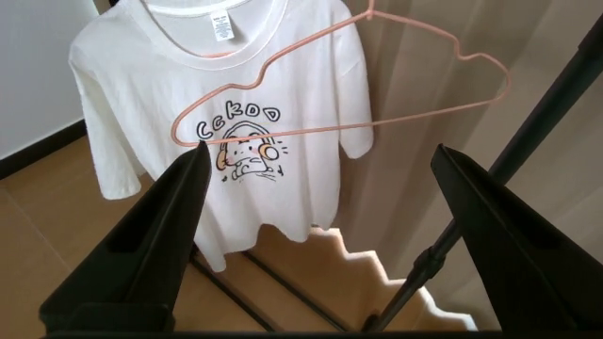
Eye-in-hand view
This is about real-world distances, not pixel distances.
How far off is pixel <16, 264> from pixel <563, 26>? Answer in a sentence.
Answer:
It's about 176.5 cm.
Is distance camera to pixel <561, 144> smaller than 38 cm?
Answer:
No
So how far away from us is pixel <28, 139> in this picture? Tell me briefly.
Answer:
147.9 cm from the camera.
